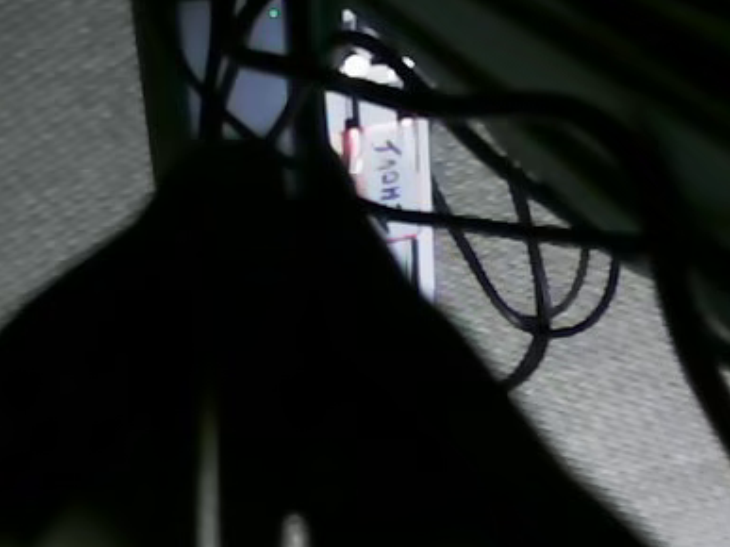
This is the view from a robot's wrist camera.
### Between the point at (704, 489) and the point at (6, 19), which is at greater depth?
the point at (704, 489)

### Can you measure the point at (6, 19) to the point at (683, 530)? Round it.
0.69 meters

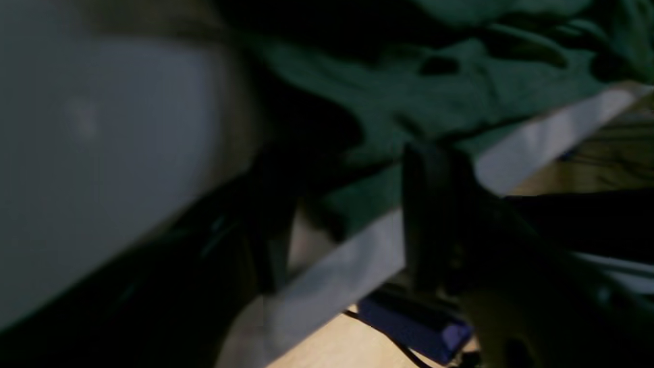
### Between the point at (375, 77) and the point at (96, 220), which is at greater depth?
the point at (375, 77)

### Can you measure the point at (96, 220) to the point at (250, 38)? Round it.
0.06 meters

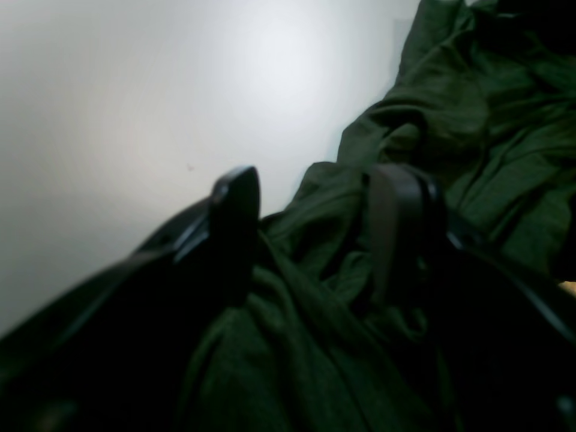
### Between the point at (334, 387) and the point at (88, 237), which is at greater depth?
the point at (88, 237)

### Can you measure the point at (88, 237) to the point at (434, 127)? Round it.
0.25 meters

